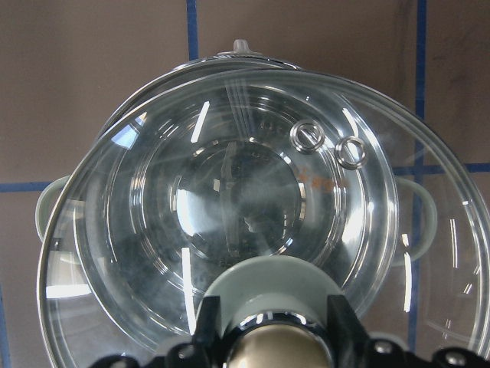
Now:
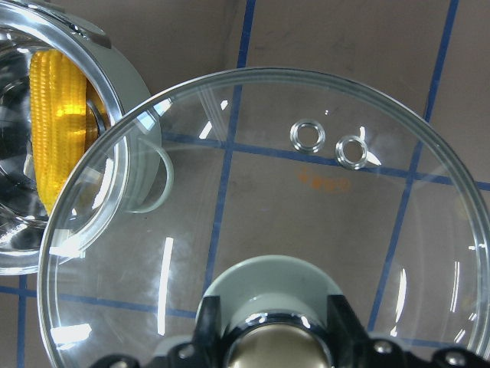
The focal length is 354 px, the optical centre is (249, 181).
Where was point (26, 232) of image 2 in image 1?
hidden
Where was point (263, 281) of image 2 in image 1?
moved
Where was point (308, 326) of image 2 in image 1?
moved
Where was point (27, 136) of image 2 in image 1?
hidden
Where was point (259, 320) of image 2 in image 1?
moved
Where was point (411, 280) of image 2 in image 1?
out of view
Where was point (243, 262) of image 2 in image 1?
moved
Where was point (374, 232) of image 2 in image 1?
out of view
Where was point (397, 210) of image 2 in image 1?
out of view
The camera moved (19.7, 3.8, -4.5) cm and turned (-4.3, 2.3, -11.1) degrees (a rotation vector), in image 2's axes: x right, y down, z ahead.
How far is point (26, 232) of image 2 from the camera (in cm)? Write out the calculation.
Match in image 1: hidden, so can't triangulate
Depth by eye ≈ 37.2 cm
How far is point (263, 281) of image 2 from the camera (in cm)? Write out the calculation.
Match in image 1: it moved, so can't triangulate
Depth by eye ≈ 14.9 cm
